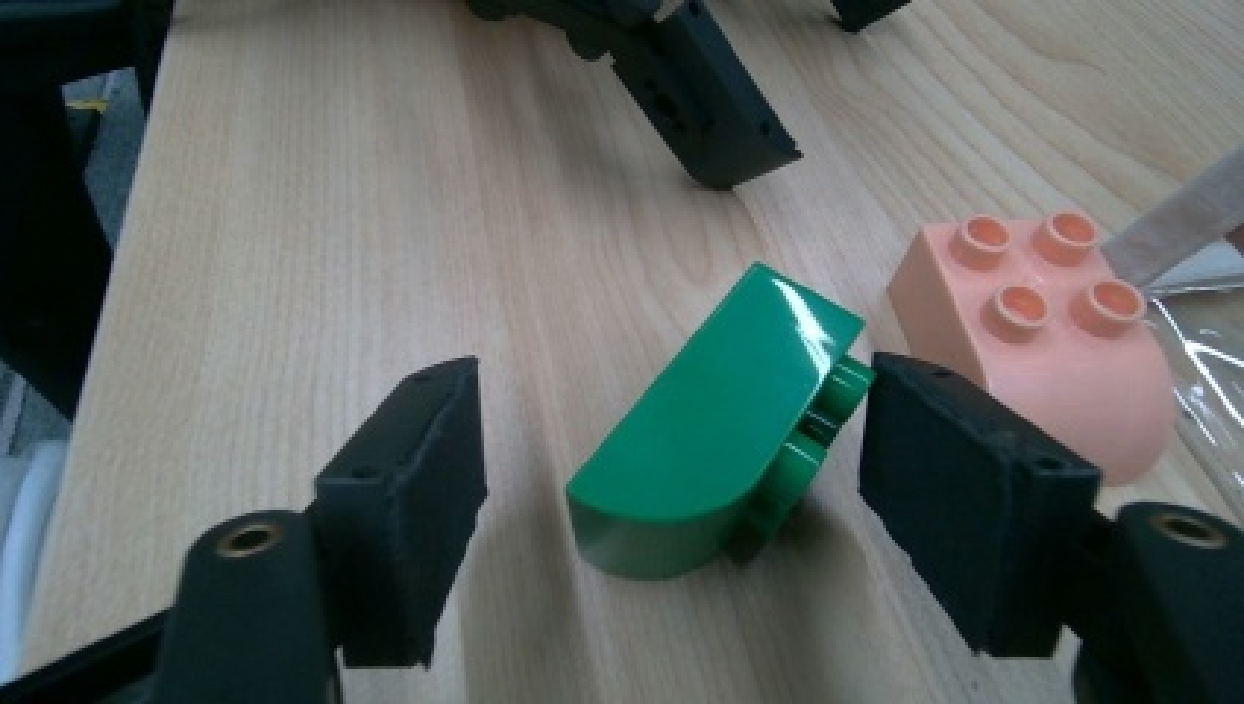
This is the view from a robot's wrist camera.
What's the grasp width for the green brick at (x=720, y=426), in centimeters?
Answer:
The green brick at (x=720, y=426): about 2.6 cm.
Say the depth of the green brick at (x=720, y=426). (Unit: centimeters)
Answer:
Roughly 8.6 cm.
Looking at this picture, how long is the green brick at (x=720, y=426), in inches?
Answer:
I'd say 2.1 in.
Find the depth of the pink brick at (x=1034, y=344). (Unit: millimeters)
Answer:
I'd say 106 mm.
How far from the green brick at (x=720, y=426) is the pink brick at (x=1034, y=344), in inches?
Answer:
~2.4 in
